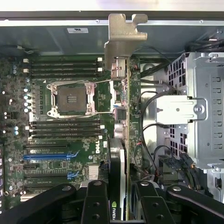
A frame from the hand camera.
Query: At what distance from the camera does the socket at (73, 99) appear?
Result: roughly 378 millimeters
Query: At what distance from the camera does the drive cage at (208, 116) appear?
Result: roughly 312 millimeters
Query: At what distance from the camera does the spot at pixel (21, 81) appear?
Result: roughly 375 millimeters
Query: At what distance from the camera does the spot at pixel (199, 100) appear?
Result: roughly 310 millimeters
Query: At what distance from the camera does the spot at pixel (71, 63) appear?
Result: roughly 380 millimeters
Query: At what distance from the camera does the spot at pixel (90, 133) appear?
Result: roughly 378 millimeters
